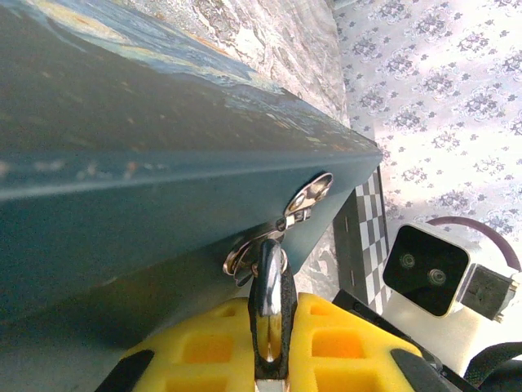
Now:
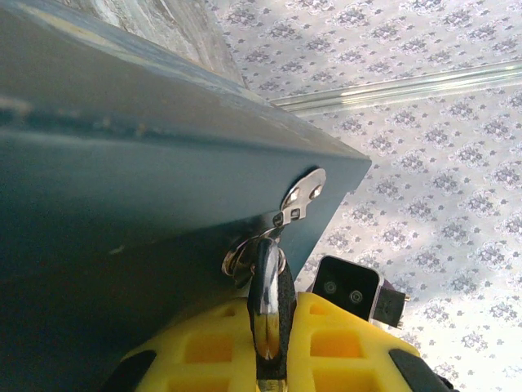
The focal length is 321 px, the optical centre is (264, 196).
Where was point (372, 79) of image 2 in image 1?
out of view
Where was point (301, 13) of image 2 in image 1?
out of view
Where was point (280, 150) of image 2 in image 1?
moved
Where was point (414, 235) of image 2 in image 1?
out of view
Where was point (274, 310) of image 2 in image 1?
moved
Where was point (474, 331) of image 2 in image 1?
out of view
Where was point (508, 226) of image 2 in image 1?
out of view
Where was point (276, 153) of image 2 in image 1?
moved
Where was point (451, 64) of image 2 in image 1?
out of view
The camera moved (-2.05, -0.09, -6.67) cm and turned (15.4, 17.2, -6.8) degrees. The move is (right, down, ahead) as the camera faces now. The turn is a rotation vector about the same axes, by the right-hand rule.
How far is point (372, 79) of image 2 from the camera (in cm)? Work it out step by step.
In image 1: out of view, so can't triangulate
Depth by eye ≈ 78.4 cm
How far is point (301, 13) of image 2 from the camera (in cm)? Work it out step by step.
In image 1: out of view, so can't triangulate
Depth by eye ≈ 57.1 cm
